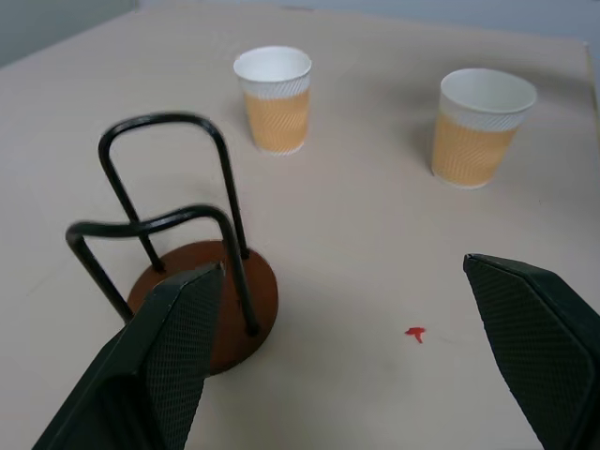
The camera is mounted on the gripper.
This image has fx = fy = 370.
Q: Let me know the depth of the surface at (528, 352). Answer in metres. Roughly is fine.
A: 0.08
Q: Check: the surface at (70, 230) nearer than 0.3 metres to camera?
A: Yes
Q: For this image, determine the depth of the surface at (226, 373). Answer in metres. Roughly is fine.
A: 0.23
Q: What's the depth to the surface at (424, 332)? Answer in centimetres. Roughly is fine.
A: 24
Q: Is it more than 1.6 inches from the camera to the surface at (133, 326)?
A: Yes
